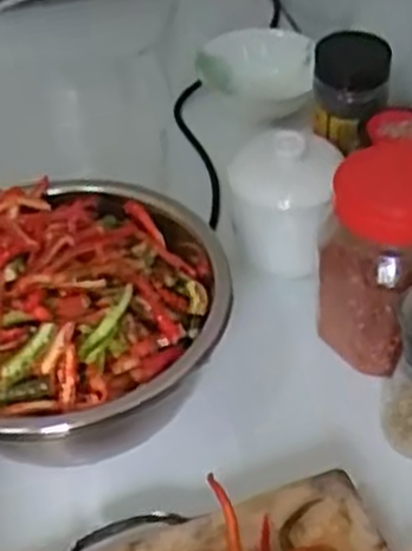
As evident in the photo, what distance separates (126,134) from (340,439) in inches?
24.04

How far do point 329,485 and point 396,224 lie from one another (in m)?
0.183

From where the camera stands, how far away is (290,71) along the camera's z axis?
3.129ft

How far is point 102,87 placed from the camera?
110.2 centimetres

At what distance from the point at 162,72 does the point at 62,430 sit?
2.117ft

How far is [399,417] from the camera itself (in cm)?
62.2

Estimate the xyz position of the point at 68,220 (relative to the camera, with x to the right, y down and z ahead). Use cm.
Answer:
(-9.7, -3.6, 63.6)

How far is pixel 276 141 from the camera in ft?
2.379

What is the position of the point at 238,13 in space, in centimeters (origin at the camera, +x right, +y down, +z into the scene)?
(4.2, -30.7, 108.6)

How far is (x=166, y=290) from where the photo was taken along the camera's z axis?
24.98 inches

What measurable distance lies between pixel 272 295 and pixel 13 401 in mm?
276

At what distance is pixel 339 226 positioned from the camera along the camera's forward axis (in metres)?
0.647

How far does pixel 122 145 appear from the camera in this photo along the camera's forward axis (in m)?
1.162

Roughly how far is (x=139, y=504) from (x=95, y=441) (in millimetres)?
70

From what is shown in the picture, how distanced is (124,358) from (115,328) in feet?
0.069

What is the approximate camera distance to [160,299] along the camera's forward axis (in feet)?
2.072

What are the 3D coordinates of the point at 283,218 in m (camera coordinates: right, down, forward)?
(0.064, -0.045, 0.711)

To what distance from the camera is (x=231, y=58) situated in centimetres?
96.4
